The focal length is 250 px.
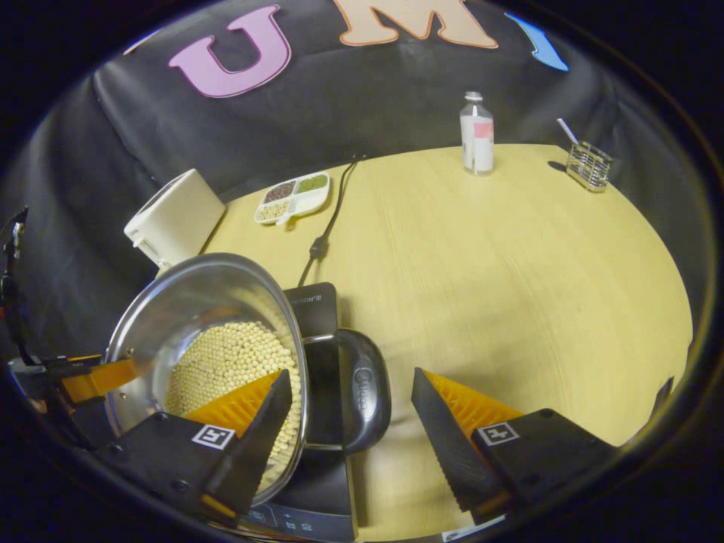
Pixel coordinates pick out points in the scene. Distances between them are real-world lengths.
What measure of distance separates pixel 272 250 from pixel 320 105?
0.40 m

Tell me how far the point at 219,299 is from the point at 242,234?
26.8 centimetres

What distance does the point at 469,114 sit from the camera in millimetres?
310

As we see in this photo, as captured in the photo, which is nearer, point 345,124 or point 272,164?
point 345,124

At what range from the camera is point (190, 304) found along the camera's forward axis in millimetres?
226

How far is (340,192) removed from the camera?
0.45m

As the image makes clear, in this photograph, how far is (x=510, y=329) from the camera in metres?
0.22

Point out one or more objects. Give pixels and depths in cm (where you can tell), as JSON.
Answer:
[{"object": "black cord", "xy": [320, 246]}, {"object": "wire holder", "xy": [588, 164]}, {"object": "pot", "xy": [207, 332], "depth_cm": 23.4}, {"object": "small bottle", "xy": [477, 143], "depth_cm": 34.9}]

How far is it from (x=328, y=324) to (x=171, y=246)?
39.5 centimetres

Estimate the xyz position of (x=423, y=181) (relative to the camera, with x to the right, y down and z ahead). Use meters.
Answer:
(0.120, -0.197, 0.430)

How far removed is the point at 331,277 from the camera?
325 millimetres

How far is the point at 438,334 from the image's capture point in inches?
9.40

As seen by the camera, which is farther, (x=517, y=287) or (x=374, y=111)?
(x=374, y=111)

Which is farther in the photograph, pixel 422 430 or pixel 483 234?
pixel 483 234

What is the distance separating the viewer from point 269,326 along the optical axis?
0.21m

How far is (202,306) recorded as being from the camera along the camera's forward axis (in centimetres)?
23.1

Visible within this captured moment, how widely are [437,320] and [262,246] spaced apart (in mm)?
321

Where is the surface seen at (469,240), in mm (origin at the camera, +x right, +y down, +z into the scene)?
(149, -48, 311)
